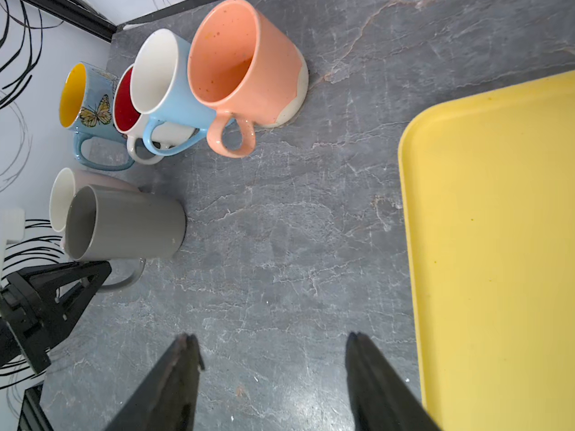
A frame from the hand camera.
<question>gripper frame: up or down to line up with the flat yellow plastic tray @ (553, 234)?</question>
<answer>down</answer>
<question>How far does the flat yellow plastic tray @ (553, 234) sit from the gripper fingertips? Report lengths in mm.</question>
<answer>approx. 202 mm</answer>
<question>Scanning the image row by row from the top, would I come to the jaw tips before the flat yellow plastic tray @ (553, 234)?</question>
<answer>no</answer>
